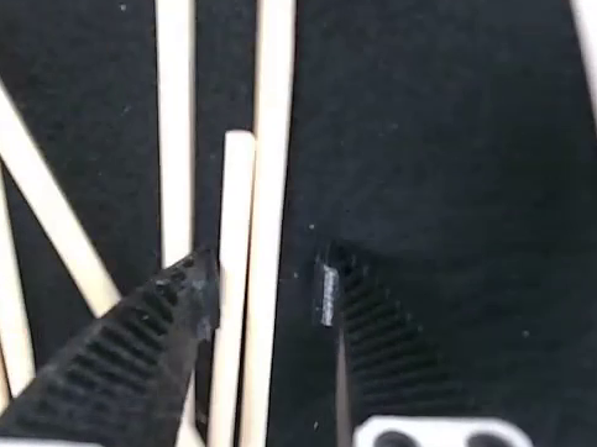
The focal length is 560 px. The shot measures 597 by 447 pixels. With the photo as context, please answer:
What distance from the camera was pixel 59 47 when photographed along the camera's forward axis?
4.12 inches

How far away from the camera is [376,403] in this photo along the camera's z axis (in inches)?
3.58

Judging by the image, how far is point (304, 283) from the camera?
12.8cm

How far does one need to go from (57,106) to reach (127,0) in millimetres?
25

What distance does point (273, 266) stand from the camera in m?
0.125

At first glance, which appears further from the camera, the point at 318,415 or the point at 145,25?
the point at 318,415

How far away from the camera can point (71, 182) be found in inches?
4.50

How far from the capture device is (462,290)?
0.131 meters

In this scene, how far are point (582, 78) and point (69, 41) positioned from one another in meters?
0.101

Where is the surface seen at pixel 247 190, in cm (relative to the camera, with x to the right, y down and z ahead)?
(-1.1, -0.7, 11.8)

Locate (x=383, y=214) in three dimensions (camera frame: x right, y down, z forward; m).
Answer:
(0.018, -0.002, 0.123)

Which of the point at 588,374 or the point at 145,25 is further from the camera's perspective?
the point at 588,374

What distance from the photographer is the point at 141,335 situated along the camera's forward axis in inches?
3.95

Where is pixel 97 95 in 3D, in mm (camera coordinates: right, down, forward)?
(-40, -26, 108)

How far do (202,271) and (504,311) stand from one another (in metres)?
0.070

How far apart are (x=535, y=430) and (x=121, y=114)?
0.407 ft

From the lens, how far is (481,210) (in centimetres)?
12.4

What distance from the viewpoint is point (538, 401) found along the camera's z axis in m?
0.143
